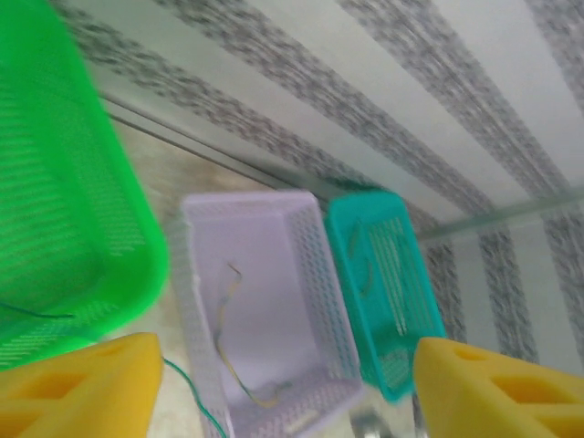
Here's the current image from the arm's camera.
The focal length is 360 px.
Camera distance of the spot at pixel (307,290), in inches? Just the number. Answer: 25.1
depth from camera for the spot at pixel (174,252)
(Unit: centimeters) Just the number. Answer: 47.1
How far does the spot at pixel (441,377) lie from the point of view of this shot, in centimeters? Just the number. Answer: 8.0
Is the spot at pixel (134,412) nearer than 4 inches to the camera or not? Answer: Yes.
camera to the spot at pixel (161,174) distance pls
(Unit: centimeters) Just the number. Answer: 52.7
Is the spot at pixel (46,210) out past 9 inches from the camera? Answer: Yes.
